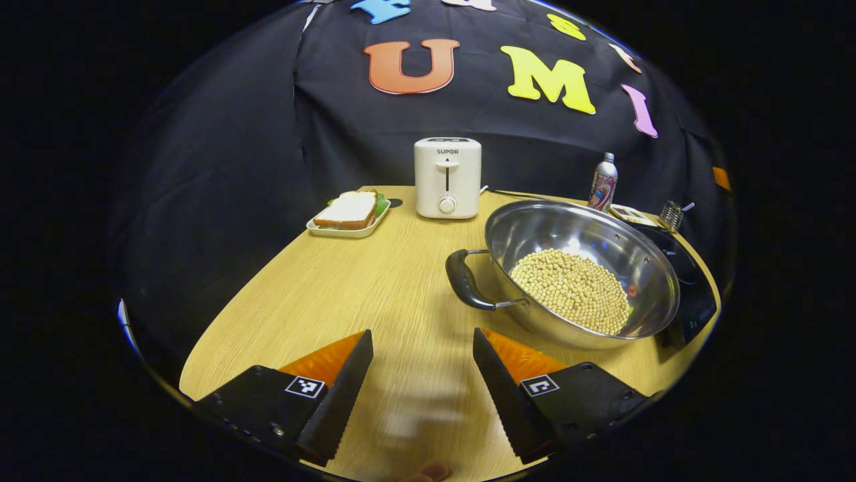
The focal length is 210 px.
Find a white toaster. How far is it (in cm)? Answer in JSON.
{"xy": [447, 156], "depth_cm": 30.0}
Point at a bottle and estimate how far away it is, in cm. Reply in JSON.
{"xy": [604, 186], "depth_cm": 33.7}
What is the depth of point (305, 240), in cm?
32.2
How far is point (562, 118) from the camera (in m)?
0.436
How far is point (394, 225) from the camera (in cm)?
35.9
